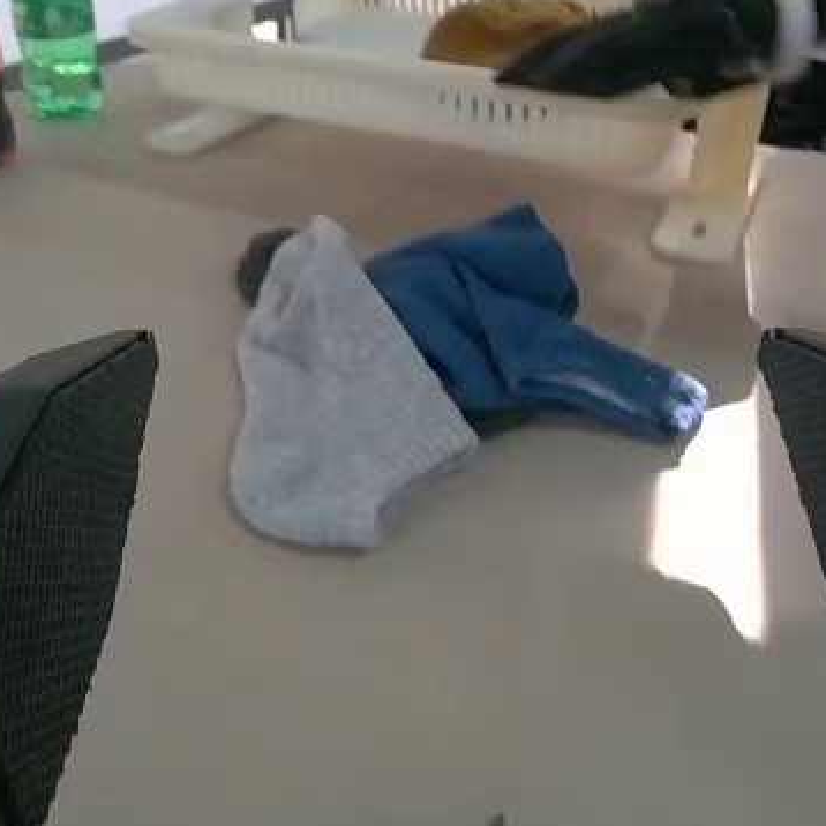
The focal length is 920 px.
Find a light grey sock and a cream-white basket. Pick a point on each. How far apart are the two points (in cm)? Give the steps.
Light grey sock: pixel (351, 421), depth ≈ 34.8 cm
Cream-white basket: pixel (351, 68), depth ≈ 51.0 cm
Difference across the image ≈ 17.5 cm
Depth difference = 51.0 - 34.8 = 16.2 cm
Total distance = √(difference across the image² + depth difference²) = √(17.5² + 16.2²) = 23.8 cm
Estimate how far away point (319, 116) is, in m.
0.546
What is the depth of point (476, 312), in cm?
37.7
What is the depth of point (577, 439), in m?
0.365
